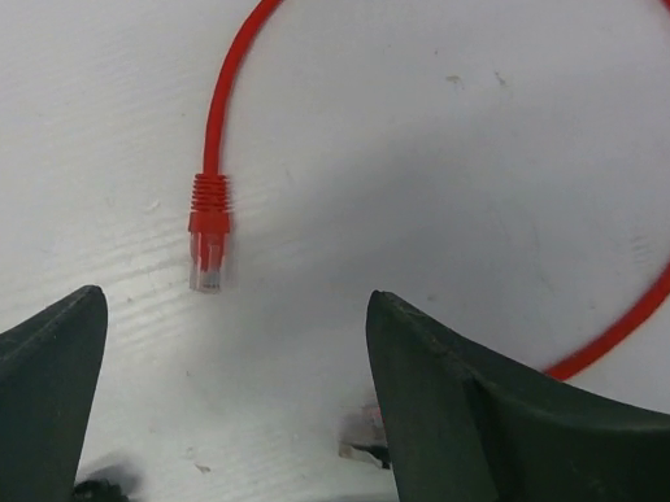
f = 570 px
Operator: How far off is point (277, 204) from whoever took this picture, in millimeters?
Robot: ~211 millimeters
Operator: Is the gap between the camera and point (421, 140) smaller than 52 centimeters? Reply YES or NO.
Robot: YES
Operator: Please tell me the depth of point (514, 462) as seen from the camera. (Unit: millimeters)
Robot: ~73 millimeters
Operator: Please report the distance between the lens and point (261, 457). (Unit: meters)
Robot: ~0.213 meters
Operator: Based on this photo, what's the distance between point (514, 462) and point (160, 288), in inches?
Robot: ~6.4 inches
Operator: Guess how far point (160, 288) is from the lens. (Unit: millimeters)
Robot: ~209 millimeters
